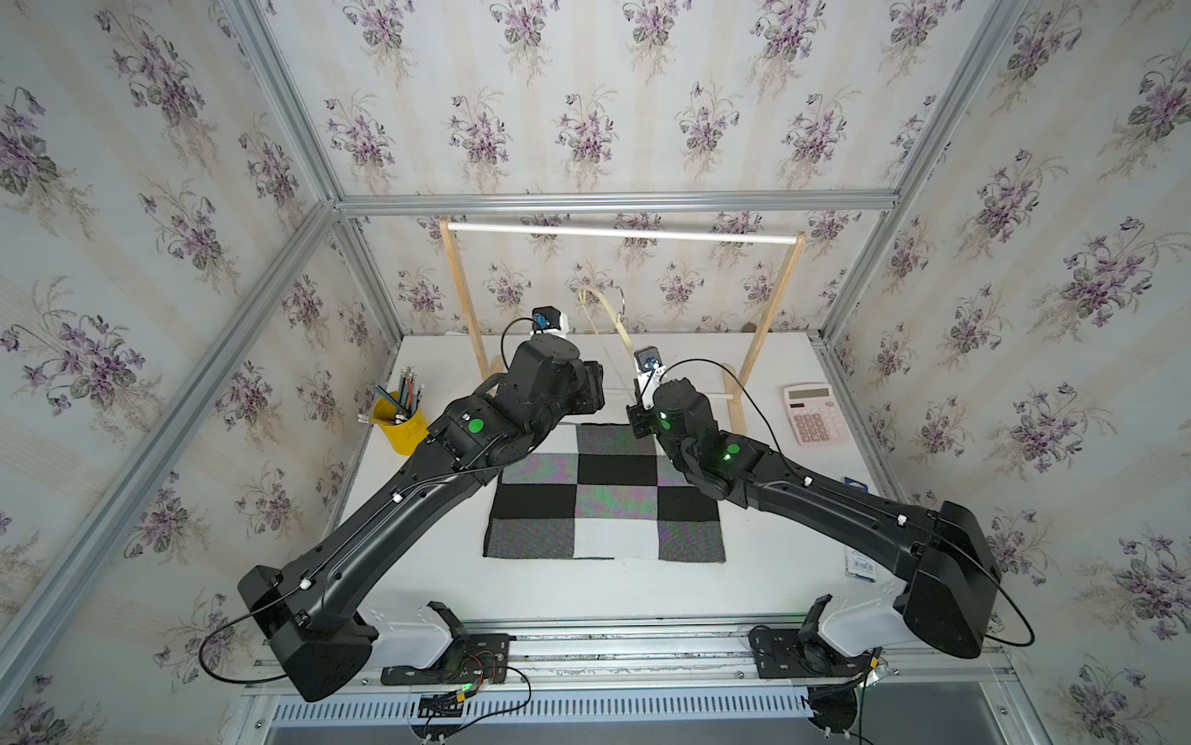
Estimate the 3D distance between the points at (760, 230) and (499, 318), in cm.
69.3
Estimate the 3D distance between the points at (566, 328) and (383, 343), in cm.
81.2
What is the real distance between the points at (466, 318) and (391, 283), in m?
0.37
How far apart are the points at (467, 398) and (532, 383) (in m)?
0.07
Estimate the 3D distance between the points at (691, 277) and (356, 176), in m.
0.79
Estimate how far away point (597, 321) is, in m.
1.24
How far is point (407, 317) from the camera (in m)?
1.23
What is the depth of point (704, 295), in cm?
119.3
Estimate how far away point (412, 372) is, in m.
0.94
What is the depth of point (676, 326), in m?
1.26
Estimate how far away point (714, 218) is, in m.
1.03
